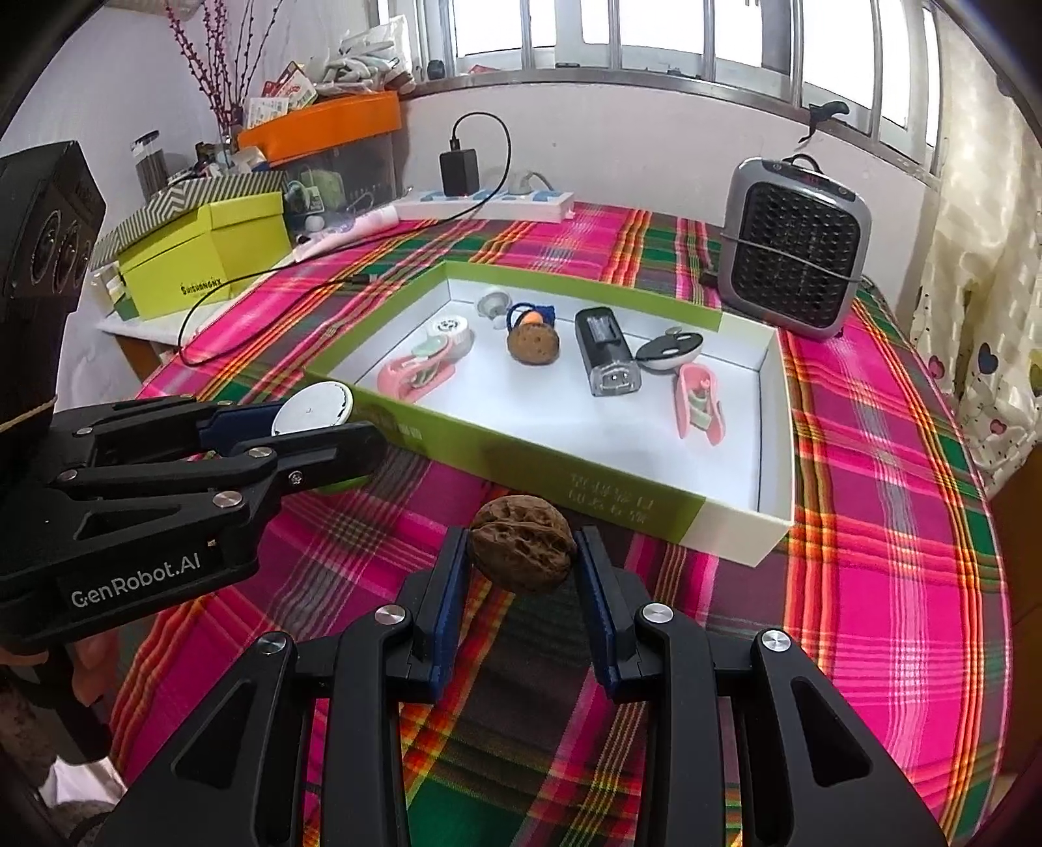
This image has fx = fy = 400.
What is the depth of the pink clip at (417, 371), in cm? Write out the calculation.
Actual span ≈ 2.3 cm
Edge pixels: (411, 355), (426, 393)
Span in pixels = √((426 - 411)² + (393 - 355)²) = 41 px
Depth = focal length · actual span / span in pixels = 400 · 2.3 / 41 = 22.4 cm
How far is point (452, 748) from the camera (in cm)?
10.6
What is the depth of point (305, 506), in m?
0.180
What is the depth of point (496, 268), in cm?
26.6
